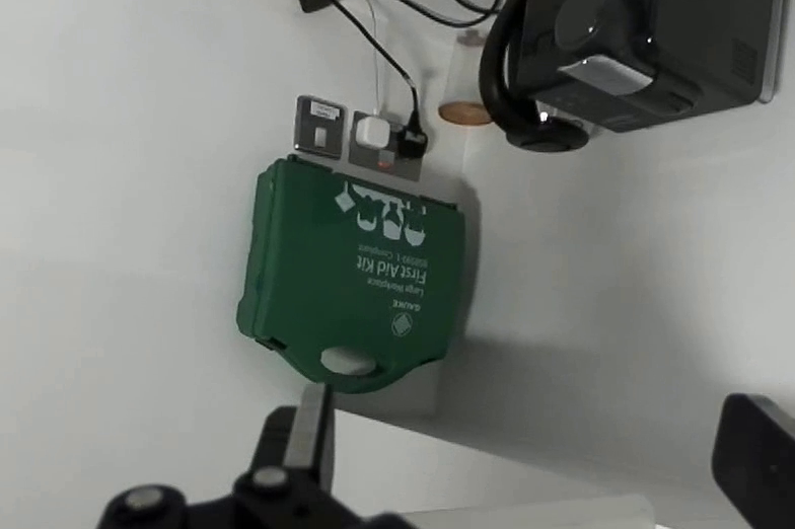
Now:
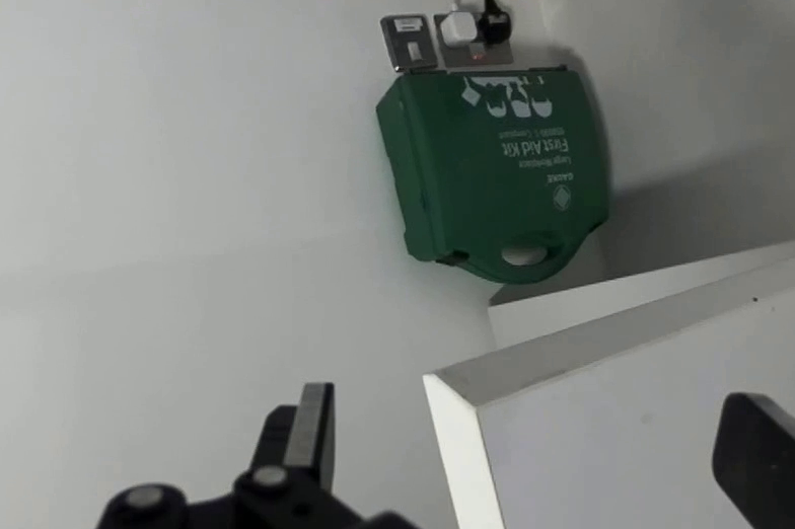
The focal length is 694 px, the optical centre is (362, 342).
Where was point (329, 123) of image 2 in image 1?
[203, 174]
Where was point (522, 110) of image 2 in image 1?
[392, 232]
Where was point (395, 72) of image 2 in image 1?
[292, 150]
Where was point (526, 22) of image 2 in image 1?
[445, 150]
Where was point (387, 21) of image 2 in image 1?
[305, 100]
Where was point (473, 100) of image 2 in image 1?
[344, 206]
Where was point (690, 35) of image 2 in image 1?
[563, 224]
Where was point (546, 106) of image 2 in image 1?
[418, 236]
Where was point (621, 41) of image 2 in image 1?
[514, 202]
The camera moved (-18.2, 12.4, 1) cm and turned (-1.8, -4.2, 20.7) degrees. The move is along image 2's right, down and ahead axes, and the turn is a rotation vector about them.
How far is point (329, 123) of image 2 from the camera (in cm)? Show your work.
Same point in image 1: (203, 174)
Lens distortion: small
With the camera's turn undone = (203, 174) rotated by (1.8, 4.2, -20.7) degrees = (202, 212)
Shift in x = 202 - 329 = -127 px
Pixels from centre = 202 - 362 = -160 px
Depth = (focal length × move right - pixels from centre × move ahead) / shift = (694 × (-18.2) - (-160) × 1) / (-127) = (-12630.8 - (-160)) / (-127) = -12470.8 / (-127) = 98.2 cm
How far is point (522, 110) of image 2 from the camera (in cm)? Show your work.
Same point in image 1: (392, 232)
Lens distortion: small
With the camera's turn undone = (392, 232) rotated by (1.8, 4.2, -20.7) degrees = (397, 197)
Shift in x = 397 - 522 = -125 px
Pixels from centre = 397 - 362 = 35 px
Depth = (focal length × move right - pixels from centre × move ahead) / shift = (694 × (-18.2) - 35 × 1) / (-125) = (-12630.8 - 35) / (-125) = -12665.8 / (-125) = 101.3 cm
